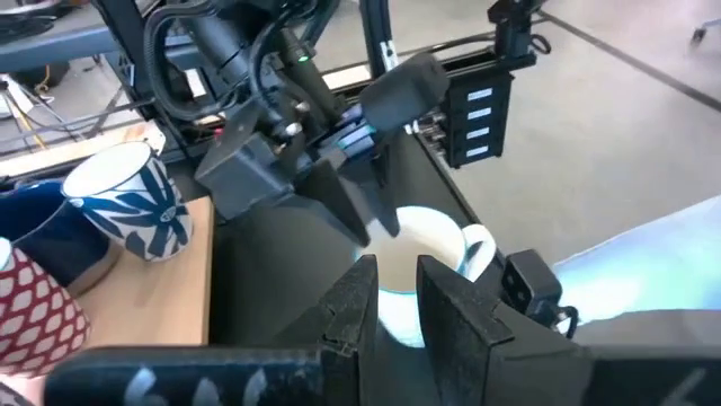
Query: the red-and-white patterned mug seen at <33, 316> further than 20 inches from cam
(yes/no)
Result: no
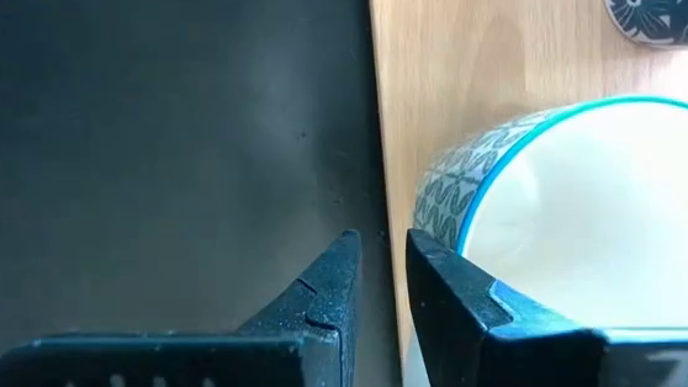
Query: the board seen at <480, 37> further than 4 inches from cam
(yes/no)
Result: yes
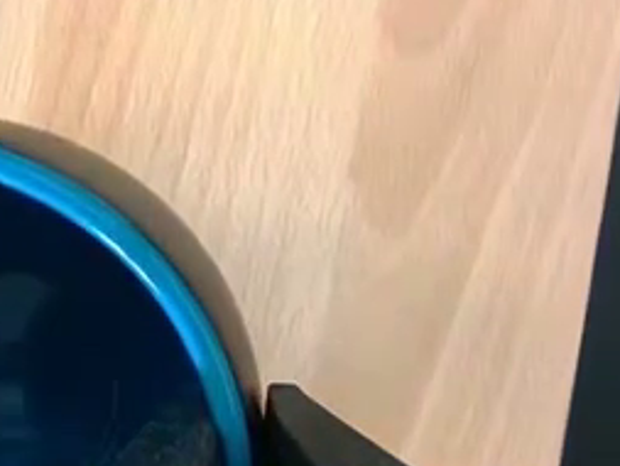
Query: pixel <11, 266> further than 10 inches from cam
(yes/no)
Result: no
